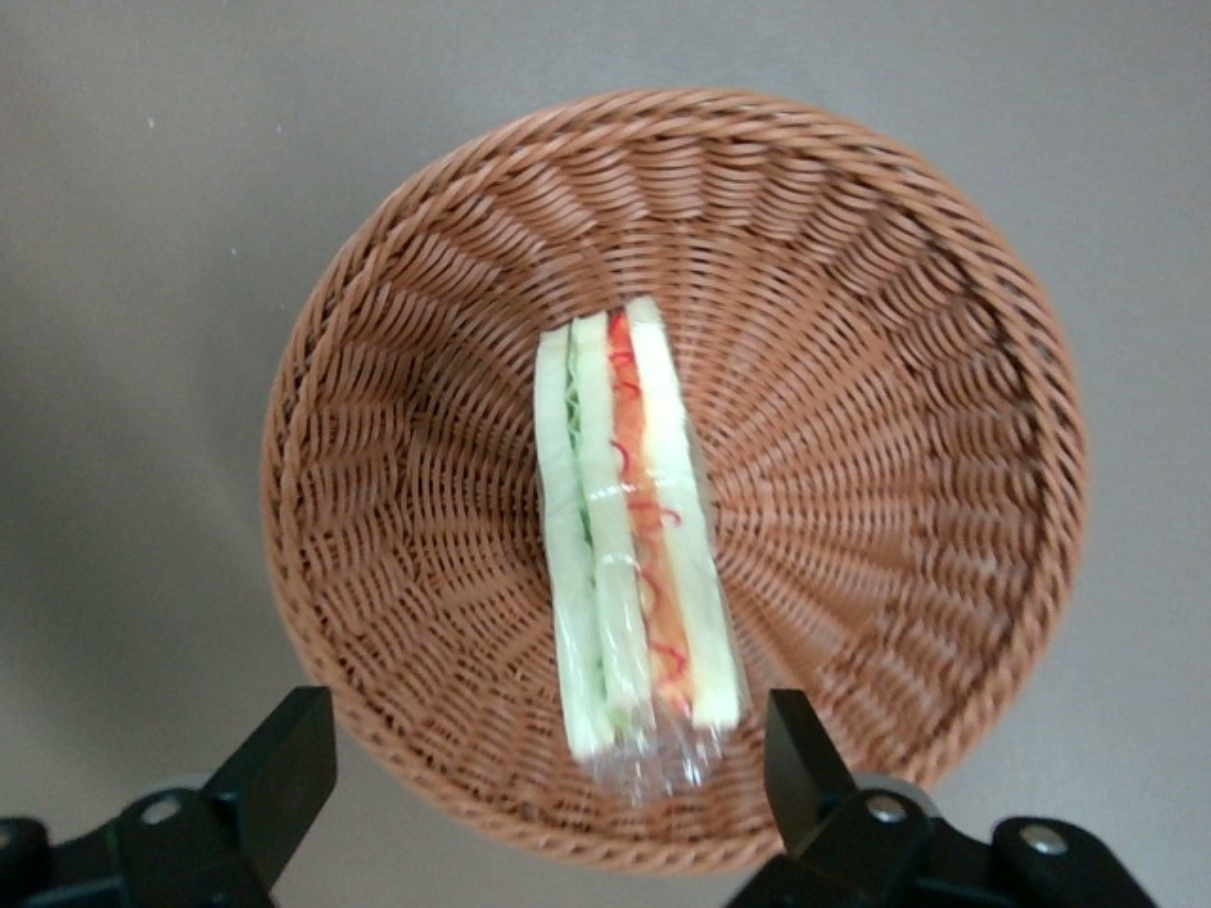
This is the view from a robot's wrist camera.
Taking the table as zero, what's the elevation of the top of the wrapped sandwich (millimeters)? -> 127 mm
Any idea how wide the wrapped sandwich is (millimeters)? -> 50 mm
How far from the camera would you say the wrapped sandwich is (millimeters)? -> 200 mm
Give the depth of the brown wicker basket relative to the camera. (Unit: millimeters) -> 294 mm
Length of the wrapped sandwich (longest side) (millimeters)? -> 156 mm
